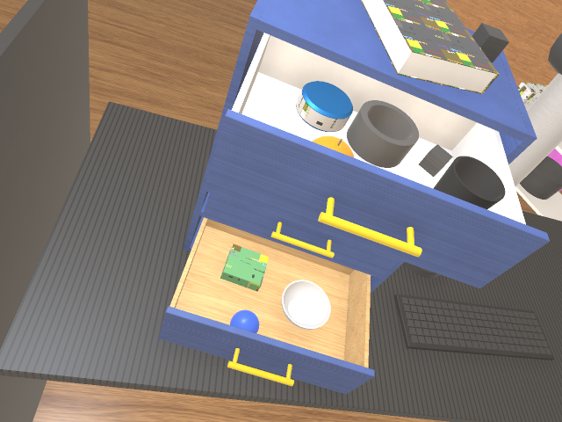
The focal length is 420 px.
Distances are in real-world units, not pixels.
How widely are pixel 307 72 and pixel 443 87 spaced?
21.0 cm

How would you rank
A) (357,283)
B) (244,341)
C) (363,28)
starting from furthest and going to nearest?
(357,283) → (244,341) → (363,28)

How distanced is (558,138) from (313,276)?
1.814 feet

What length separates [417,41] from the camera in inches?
21.57

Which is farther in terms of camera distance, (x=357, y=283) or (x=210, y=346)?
(x=357, y=283)

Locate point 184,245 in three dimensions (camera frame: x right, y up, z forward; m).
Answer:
(-0.207, -0.075, 0.905)

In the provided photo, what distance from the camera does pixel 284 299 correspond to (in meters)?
0.89

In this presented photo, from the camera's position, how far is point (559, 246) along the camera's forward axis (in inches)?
54.59

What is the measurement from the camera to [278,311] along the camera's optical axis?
2.901 ft

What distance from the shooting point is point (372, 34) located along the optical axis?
23.58 inches

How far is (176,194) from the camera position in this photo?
39.34 inches

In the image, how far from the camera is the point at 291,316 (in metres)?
0.88

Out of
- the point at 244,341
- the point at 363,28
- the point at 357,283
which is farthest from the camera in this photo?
the point at 357,283

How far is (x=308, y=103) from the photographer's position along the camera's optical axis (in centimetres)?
61.8

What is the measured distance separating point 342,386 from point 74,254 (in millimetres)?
581

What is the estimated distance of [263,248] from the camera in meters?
0.97

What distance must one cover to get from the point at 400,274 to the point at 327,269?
0.722ft

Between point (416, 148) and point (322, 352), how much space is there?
1.475 ft

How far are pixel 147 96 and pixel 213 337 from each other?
76.60 inches

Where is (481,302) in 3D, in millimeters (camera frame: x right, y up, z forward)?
(535, -245, 1115)

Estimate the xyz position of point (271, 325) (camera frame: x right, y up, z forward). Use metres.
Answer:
(-0.019, -0.235, 0.860)
